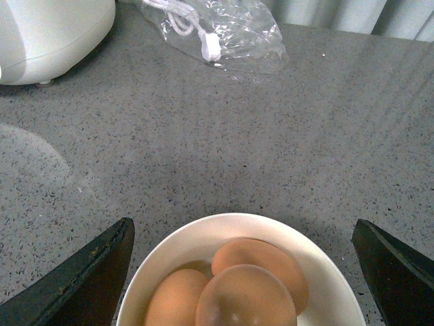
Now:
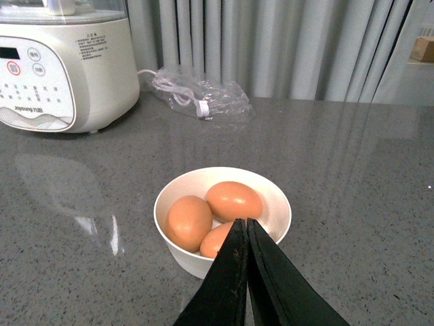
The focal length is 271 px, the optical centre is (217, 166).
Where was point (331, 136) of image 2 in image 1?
[398, 108]
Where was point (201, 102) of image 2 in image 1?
[209, 38]
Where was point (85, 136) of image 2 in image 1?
[32, 91]
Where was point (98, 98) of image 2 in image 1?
[38, 34]
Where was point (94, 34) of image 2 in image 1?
out of view
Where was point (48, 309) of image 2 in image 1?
out of view
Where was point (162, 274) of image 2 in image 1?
out of view
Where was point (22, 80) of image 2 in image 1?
out of view
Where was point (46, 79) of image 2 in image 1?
out of view
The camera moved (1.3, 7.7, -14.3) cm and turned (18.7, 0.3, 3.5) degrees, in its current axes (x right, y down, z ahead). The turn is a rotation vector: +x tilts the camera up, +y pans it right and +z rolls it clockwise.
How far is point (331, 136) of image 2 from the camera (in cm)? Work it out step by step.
Same point in image 1: (398, 108)
Lens distortion: small
With the camera's turn undone = (398, 108) rotated by (-18.7, -0.3, -3.5) degrees = (391, 187)
Disparity in x = 391 - 331 = 60 px
Pixels from centre = 391 - 217 = 174 px
Depth = (focal length · move right - pixels from centre · move ahead) / disparity = (271 · 1.3 - 174 · (-14.3)) / 60 = (352.3 - (-2488.2)) / 60 = 2840.5 / 60 = 47.3 cm
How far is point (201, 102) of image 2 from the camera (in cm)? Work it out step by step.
Same point in image 1: (209, 38)
Lens distortion: small
With the camera's turn undone = (209, 38) rotated by (-18.7, -0.3, -3.5) degrees = (204, 135)
Disparity in y = 135 - 102 = 33 px
Pixels from centre = 135 - 166 = -31 px
Depth = (focal length · move down - pixels from centre · move ahead) / disparity = (271 · 7.7 - (-31) · (-14.3)) / 33 = (2086.7 - 443.3) / 33 = 1643.4 / 33 = 49.8 cm
